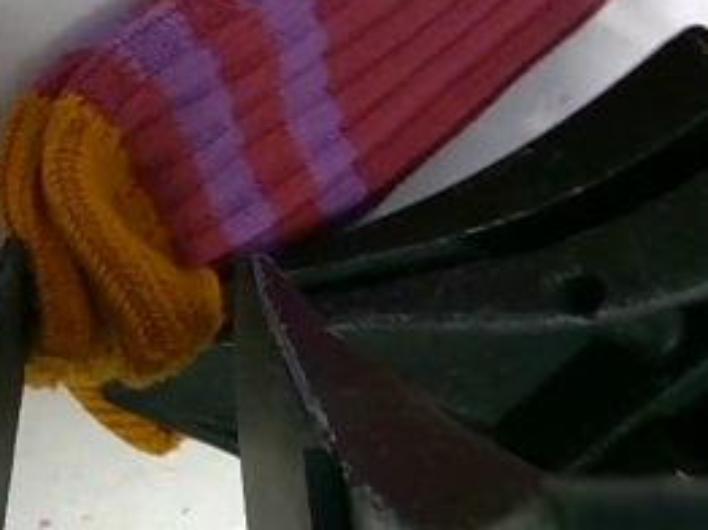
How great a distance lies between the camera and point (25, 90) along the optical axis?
0.504ft

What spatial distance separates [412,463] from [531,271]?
0.358 ft

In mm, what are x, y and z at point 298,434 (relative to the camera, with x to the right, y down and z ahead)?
(-5, 13, 87)

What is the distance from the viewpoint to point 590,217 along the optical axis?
195 mm

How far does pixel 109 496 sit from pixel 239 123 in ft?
0.344

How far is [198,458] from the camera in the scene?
0.253 metres

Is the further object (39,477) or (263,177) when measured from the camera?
(39,477)

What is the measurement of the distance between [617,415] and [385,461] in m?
0.122

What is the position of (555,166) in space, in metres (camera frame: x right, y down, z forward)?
(0.035, -0.018, 0.197)

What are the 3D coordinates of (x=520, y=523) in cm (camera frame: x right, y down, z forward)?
(0.6, 0.9, 4.2)

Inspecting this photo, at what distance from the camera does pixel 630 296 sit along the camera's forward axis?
0.586 ft

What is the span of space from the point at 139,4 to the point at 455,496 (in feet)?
0.367

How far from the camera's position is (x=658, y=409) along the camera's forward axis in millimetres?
193

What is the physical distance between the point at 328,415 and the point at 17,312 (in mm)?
61

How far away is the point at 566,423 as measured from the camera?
0.199 metres

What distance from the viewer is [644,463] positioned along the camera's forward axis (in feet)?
0.648

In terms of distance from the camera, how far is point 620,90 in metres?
0.201

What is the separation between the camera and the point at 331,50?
178 millimetres

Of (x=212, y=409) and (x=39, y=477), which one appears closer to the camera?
(x=212, y=409)

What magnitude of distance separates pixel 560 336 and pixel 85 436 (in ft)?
0.320
